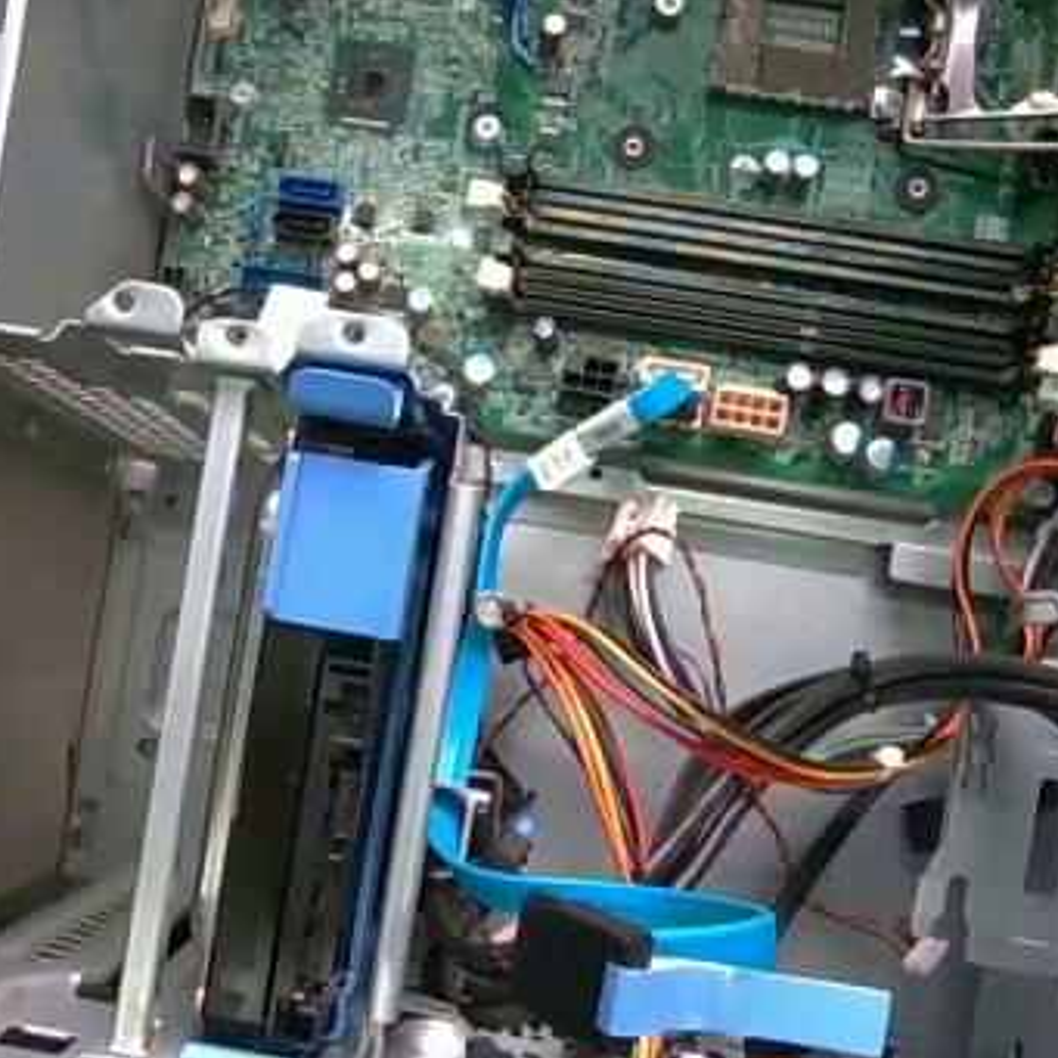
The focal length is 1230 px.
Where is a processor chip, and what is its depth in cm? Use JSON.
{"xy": [805, 10], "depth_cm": 32.1}
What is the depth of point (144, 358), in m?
0.21
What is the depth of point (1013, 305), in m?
0.31
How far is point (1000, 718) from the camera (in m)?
0.28
